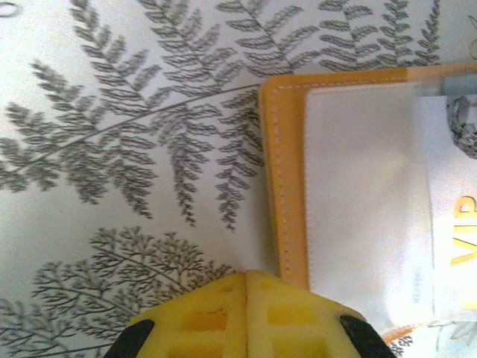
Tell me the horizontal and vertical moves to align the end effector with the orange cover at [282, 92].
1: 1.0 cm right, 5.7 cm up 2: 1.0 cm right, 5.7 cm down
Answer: 1
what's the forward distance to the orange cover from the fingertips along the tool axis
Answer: 2.0 cm
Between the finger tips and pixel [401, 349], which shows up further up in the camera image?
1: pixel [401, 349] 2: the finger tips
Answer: 2
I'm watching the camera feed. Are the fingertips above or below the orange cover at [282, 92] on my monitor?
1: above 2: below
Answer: 2
